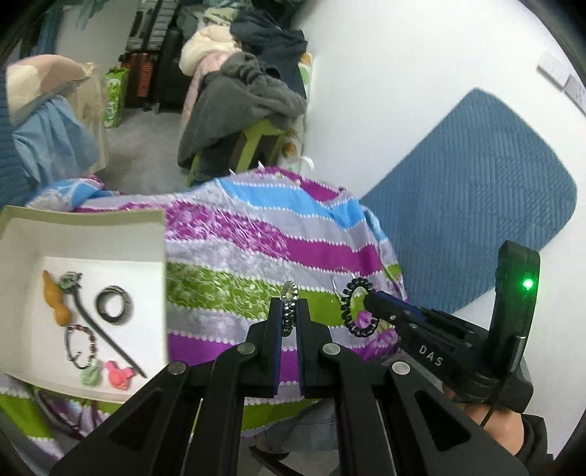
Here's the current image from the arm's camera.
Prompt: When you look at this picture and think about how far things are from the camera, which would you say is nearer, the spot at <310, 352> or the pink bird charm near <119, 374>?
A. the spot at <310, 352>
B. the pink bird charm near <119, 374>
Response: A

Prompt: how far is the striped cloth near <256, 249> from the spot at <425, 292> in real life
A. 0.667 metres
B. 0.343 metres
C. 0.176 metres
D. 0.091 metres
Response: B

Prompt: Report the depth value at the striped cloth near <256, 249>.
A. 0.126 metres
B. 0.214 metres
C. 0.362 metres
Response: C

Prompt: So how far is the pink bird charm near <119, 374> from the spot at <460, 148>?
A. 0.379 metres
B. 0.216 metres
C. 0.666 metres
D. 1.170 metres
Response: C

